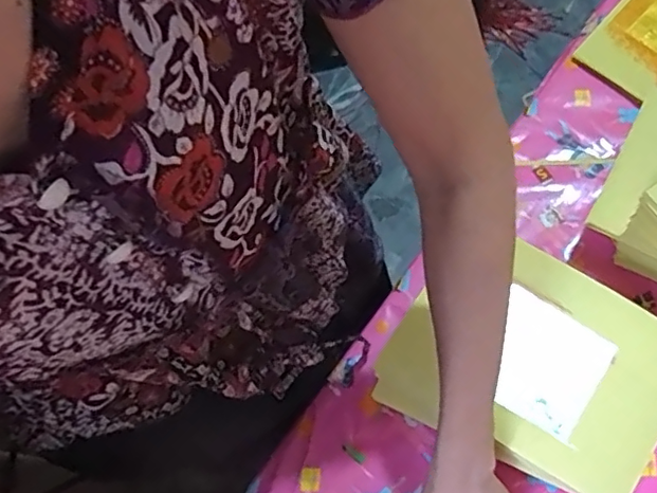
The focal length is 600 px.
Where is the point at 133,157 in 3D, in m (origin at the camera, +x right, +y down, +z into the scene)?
(-0.070, -0.033, 0.249)

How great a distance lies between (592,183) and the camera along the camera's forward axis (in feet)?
2.00

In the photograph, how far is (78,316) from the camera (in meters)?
0.29

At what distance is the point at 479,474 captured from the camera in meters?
0.42

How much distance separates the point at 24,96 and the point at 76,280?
0.10m

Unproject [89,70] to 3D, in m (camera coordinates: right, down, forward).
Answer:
(-0.075, -0.057, 0.221)

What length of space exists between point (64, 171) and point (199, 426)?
752 millimetres

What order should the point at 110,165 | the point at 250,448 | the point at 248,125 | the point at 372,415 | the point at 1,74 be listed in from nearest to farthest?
the point at 1,74 < the point at 110,165 < the point at 248,125 < the point at 372,415 < the point at 250,448

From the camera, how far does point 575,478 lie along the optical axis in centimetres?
43.2

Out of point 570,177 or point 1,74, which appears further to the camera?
point 570,177

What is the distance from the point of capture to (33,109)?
216 millimetres

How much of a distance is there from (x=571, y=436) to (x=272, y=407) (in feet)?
1.90

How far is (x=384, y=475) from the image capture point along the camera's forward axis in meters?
0.56

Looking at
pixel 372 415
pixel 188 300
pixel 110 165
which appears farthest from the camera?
pixel 372 415

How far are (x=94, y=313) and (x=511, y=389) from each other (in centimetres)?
31.5

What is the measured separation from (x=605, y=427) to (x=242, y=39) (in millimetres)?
388

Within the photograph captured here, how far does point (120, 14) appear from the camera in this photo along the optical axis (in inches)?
8.39

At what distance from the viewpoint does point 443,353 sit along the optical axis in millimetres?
391

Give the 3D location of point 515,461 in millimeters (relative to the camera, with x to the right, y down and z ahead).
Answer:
(156, 180, 472)

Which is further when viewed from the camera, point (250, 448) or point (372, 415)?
point (250, 448)

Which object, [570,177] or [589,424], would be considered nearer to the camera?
[589,424]

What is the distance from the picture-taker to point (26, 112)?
0.21m

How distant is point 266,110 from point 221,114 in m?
0.03
